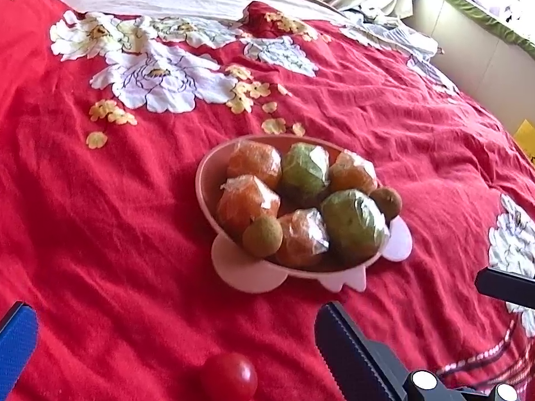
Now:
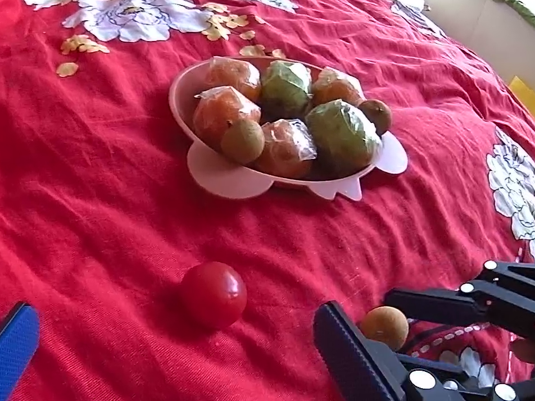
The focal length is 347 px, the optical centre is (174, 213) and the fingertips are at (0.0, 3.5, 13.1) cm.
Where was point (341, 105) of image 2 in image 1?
[355, 197]
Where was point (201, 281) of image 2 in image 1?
[219, 367]
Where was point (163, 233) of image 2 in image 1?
[186, 321]
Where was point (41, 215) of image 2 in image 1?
[75, 297]
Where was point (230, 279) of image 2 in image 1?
[244, 367]
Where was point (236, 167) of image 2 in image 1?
[255, 261]
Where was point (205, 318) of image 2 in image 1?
[221, 399]
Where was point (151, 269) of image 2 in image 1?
[175, 355]
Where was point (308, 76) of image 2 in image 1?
[326, 162]
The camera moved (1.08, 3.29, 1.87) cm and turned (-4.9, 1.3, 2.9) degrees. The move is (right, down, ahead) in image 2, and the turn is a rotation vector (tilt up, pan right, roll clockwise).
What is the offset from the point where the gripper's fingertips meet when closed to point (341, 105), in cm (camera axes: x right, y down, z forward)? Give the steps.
In image 1: (355, 197)
Lens distortion: too large to triangulate
Depth ≈ 19.2 cm
Right of the camera ≈ 10.5 cm
Down from the camera ≈ -6.8 cm
Offset = (right, down, depth) - fingertips = (10.5, -6.8, 19.2) - (0.0, 3.5, 13.1) = (10.5, -10.3, 6.1) cm
Between the fingers? no
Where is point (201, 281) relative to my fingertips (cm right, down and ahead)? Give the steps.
In image 1: (219, 367)
Lens distortion: too large to triangulate
Depth ≈ 14.2 cm
Right of the camera = (x - centre x) * depth / focal length = (201 - 174) * 14.2 / 347 = 1.1 cm
Down from the camera = (y - centre y) * depth / focal length = (281 - 213) * 14.2 / 347 = 2.8 cm
Offset = (right, down, depth) - fingertips = (1.1, 2.8, 14.2) - (0.0, 3.5, 13.1) = (1.1, -0.7, 1.1) cm
Between the fingers? maybe
